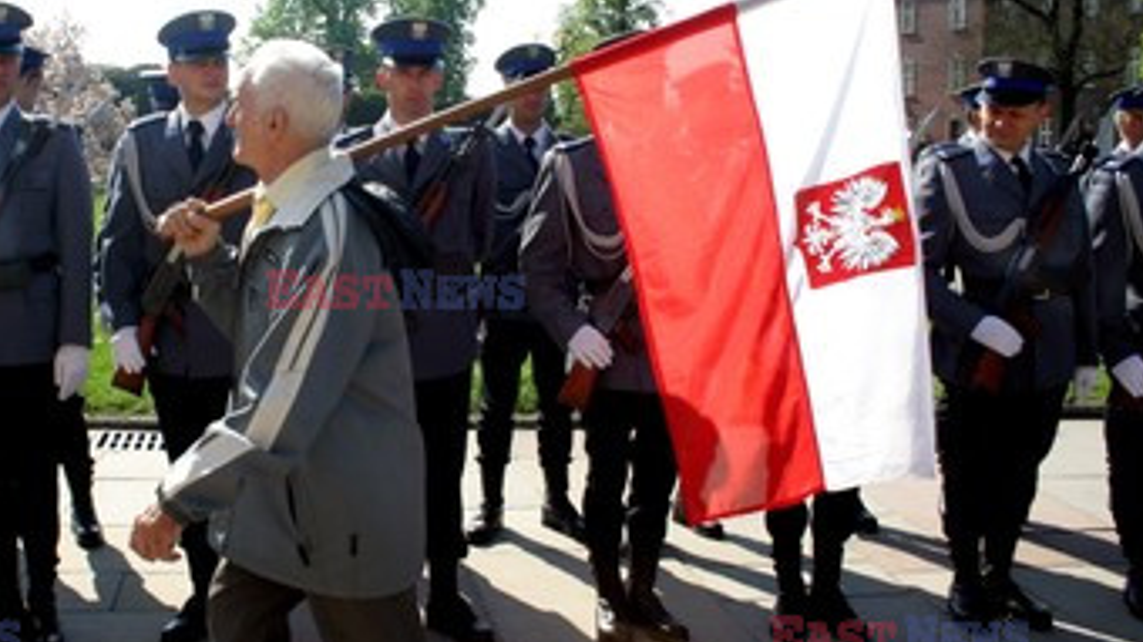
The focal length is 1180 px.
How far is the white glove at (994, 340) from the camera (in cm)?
462.5
